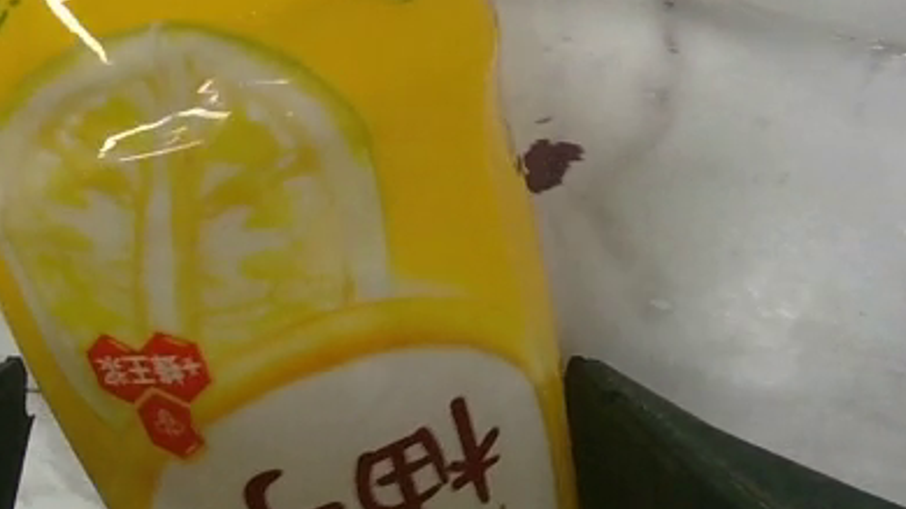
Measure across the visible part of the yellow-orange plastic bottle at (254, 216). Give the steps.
Actual size ≈ 5.6 cm
Opposite edges: (10, 318), (499, 115)
Size in pixels = √((499 − 10)² + (318 − 115)²) = 529 px
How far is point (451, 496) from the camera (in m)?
0.101
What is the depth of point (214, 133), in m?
0.083
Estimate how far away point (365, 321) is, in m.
0.091
